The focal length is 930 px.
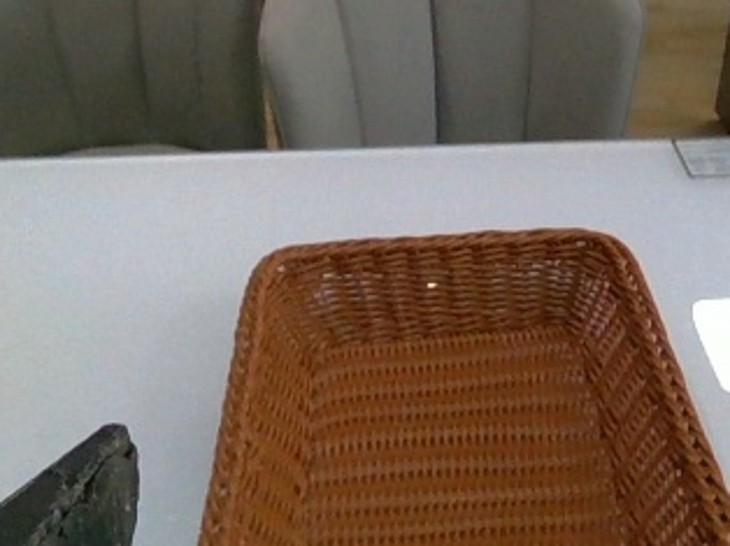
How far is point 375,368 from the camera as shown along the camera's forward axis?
594 mm

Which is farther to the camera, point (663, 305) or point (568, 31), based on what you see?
point (568, 31)

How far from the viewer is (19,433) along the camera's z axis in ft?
1.945

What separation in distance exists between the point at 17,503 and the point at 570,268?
53.9 cm

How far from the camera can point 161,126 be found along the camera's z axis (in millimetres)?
1494

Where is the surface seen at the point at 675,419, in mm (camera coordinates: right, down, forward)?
(157, 74, 456)

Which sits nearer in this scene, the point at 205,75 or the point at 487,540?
the point at 487,540

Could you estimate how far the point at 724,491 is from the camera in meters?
0.420

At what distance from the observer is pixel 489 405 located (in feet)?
1.835

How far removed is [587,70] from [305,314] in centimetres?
64.2

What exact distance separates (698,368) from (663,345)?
0.108m

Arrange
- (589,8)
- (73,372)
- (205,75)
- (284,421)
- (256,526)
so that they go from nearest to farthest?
(256,526), (284,421), (73,372), (589,8), (205,75)

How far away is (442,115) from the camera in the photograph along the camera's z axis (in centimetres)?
121.9

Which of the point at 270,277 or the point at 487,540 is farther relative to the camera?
the point at 270,277

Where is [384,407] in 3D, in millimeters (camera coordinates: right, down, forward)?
(13, 81, 563)

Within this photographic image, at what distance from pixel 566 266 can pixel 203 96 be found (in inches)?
36.46

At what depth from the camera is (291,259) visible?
60.3cm

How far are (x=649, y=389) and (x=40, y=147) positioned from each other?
4.053 feet

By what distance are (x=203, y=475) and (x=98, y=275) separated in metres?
0.241

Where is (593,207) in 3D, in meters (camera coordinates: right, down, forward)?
(0.194, -0.055, 0.768)

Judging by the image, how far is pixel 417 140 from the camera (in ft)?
4.011

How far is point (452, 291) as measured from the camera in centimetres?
60.7

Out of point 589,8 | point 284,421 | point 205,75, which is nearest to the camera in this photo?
point 284,421
